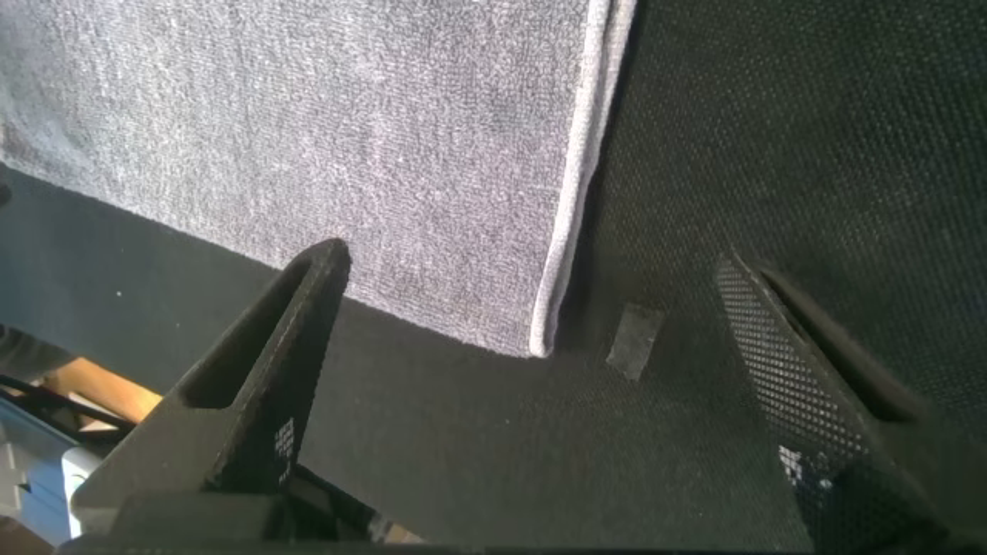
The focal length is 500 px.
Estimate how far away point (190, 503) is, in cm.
6.3
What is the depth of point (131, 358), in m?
0.36
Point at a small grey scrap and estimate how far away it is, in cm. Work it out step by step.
Position in the image: (634, 339)
Edges: (616, 334), (651, 347)
Size in pixels = sqrt((651 - 616)^2 + (347 - 334)^2) = 37 px
True size: about 1.3 cm
Depth = focal length * true size / size in pixels = 500 * 1.3 / 37 = 17.6 cm
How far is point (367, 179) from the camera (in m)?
0.20
